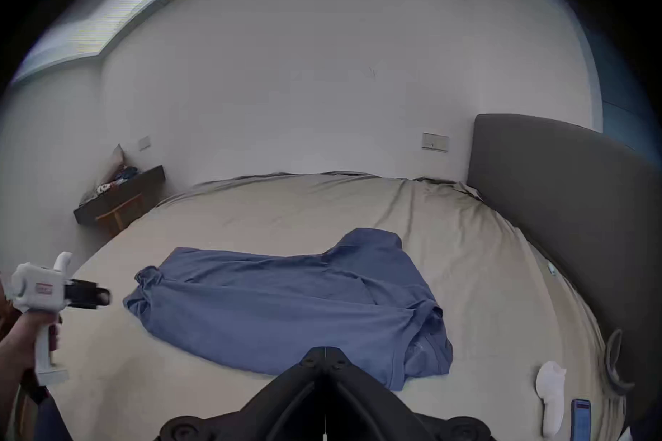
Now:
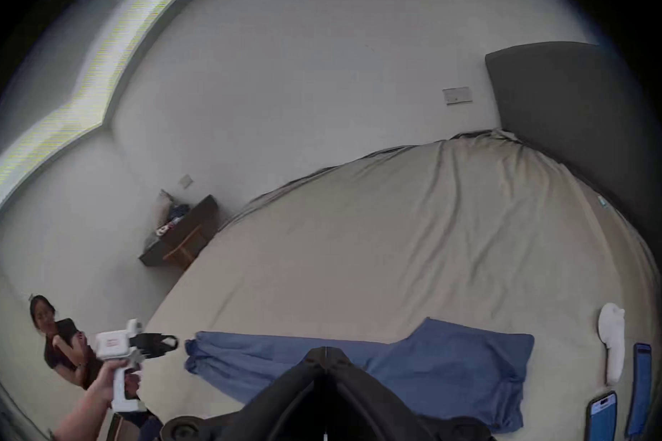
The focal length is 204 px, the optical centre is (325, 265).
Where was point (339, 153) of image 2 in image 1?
[300, 162]
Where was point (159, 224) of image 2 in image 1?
[103, 181]
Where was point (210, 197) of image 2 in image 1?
[161, 167]
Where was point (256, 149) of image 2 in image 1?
[223, 133]
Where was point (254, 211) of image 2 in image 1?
[197, 195]
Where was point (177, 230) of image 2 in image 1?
[118, 192]
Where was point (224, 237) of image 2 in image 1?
[160, 213]
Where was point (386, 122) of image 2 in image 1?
[357, 146]
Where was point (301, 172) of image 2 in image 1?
[257, 169]
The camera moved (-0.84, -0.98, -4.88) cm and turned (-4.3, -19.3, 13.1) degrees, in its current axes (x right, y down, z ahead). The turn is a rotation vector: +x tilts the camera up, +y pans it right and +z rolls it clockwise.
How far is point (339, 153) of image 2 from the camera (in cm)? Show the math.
Same point in image 1: (300, 162)
Lens distortion: too large to triangulate
Estimated depth ≈ 117.2 cm
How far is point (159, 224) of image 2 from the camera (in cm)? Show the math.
Same point in image 1: (103, 181)
Lens distortion: too large to triangulate
Estimated depth ≈ 152.9 cm
